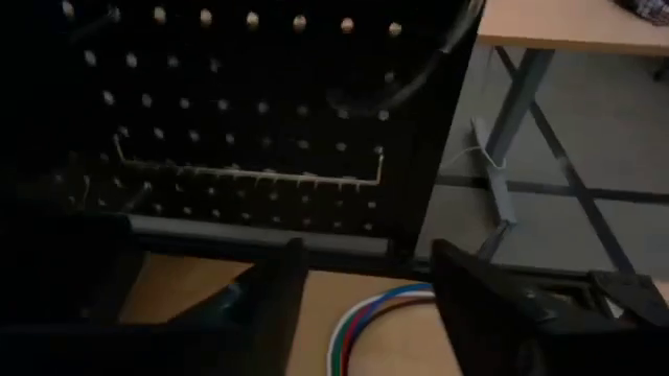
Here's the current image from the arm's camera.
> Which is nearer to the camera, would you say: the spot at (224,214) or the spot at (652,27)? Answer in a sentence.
It looks like the spot at (224,214) is nearer.
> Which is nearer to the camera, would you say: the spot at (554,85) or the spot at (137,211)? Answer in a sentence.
It looks like the spot at (137,211) is nearer.
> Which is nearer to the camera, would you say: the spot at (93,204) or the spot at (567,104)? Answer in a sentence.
It looks like the spot at (93,204) is nearer.
